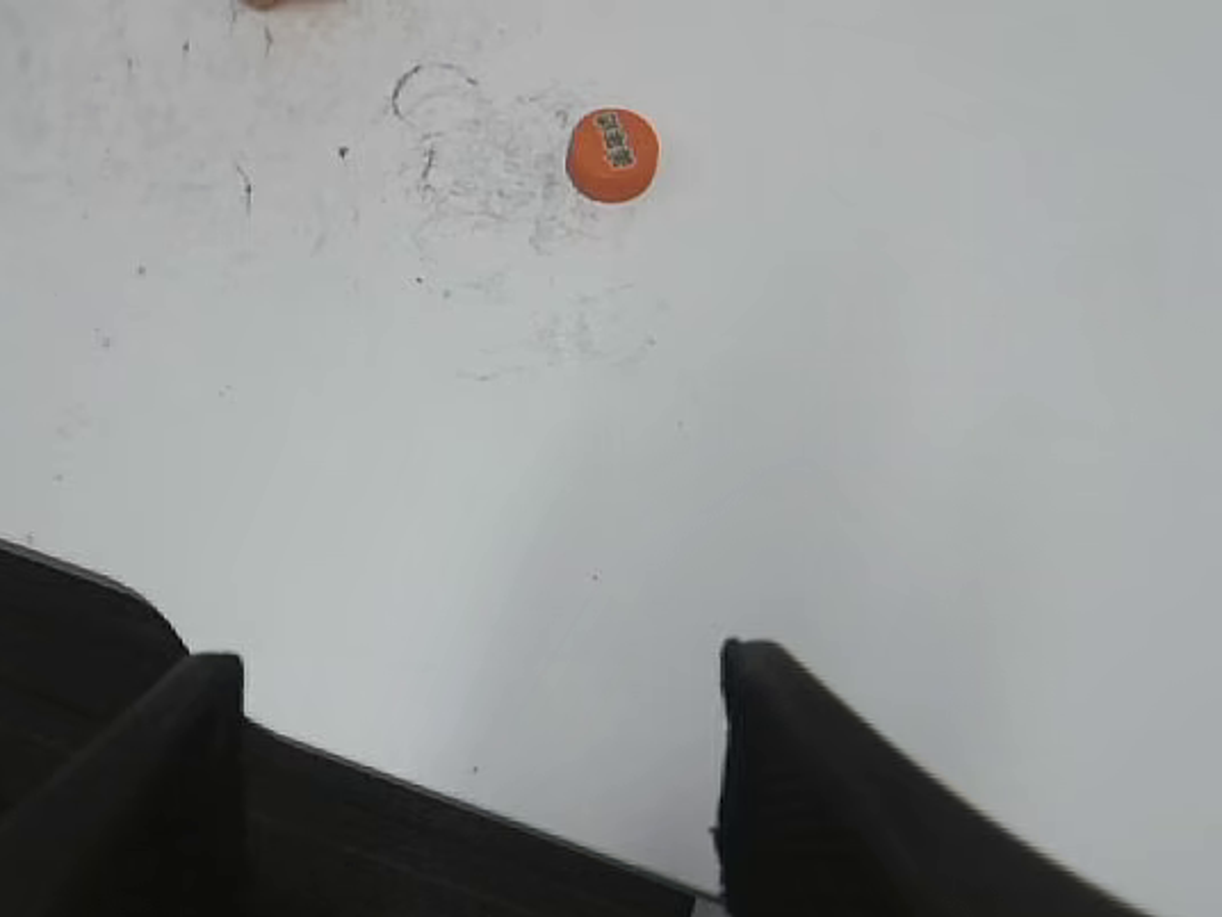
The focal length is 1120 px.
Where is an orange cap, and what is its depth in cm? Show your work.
Location: (616, 147)
Endpoints: (613, 108), (613, 201)
Size in the image = 201 - 108 = 93 px
Actual size: about 3.1 cm
Depth = focal length * actual size / size in the image = 1120 * 3.1 / 93 = 37.3 cm
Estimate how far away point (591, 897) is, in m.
0.999
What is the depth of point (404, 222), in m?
0.362
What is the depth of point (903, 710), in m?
0.308
